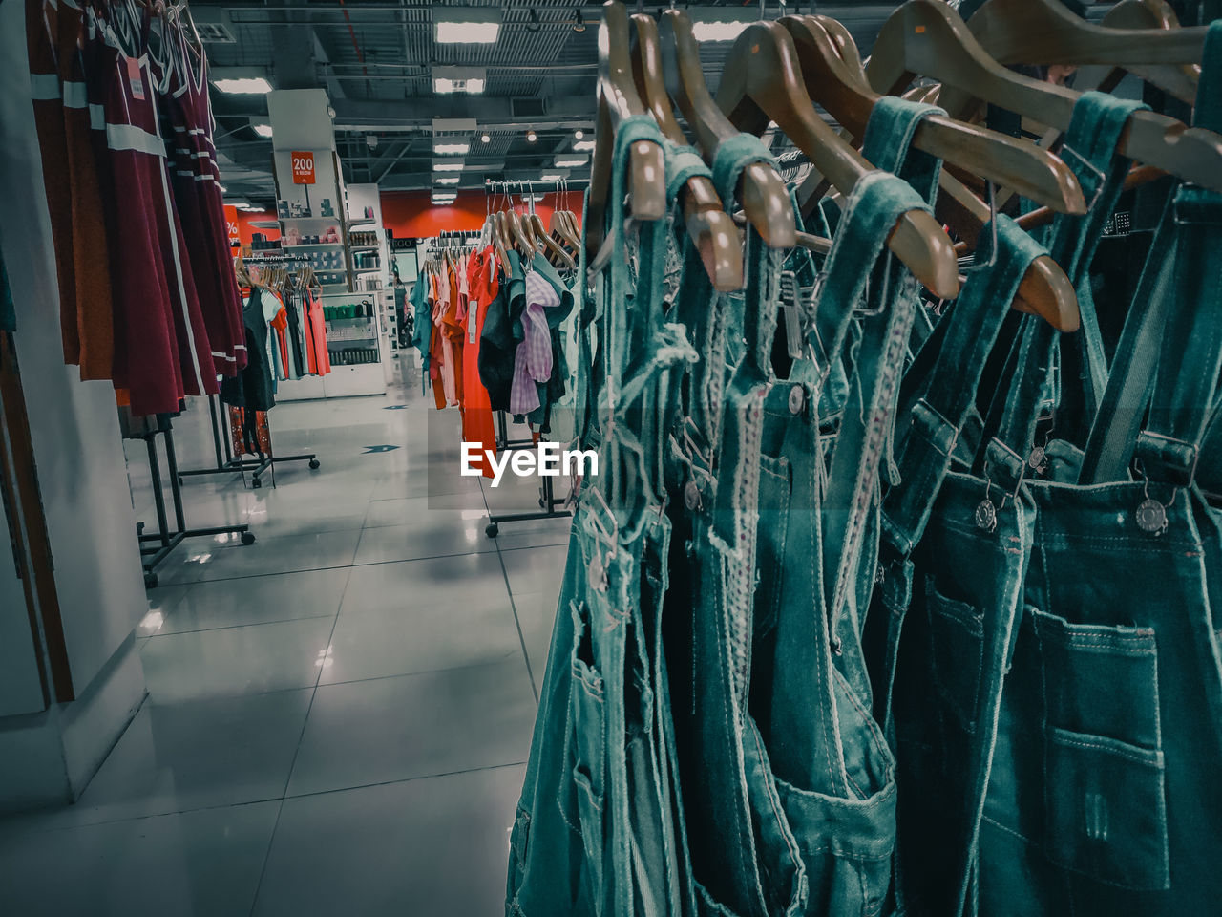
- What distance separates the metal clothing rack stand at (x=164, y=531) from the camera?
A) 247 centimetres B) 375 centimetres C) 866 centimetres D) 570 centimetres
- A) 247 centimetres
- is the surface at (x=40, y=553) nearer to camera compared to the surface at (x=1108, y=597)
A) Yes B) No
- B) No
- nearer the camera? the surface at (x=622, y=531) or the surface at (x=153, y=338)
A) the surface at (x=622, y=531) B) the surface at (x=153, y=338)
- A) the surface at (x=622, y=531)
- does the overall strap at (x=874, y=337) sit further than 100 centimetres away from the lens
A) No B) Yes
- A) No
